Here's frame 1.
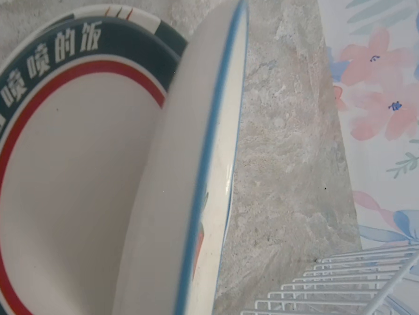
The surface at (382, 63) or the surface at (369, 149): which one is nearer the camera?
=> The surface at (382, 63)
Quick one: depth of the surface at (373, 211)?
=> 608 millimetres
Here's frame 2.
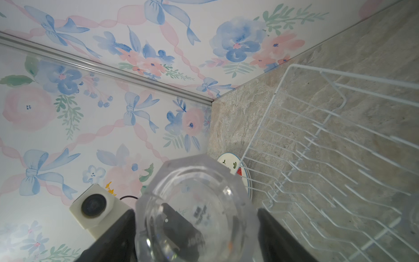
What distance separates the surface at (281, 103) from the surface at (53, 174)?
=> 779 millimetres
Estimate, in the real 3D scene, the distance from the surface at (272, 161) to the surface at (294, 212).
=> 119 millimetres
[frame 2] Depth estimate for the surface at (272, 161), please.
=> 433 millimetres
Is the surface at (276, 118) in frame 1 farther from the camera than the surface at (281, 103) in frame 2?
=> Nope
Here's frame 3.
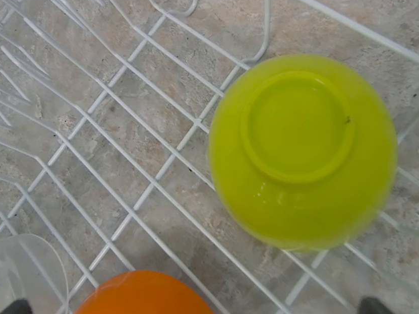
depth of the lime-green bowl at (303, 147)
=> 163 millimetres
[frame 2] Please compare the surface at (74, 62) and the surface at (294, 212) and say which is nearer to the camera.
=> The surface at (294, 212)
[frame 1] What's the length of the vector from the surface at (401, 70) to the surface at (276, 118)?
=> 189 millimetres
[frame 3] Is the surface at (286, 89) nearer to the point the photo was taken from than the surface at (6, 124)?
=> Yep
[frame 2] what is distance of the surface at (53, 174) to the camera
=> 480 millimetres
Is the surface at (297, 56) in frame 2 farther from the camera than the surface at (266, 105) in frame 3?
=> Yep
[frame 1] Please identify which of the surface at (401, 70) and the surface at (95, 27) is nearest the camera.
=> The surface at (95, 27)
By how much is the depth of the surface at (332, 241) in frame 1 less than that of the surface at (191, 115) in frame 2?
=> 273 millimetres
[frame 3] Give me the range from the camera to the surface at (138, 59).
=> 293 millimetres
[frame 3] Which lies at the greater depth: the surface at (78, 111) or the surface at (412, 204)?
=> The surface at (78, 111)
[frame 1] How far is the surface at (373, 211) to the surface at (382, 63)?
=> 238 millimetres
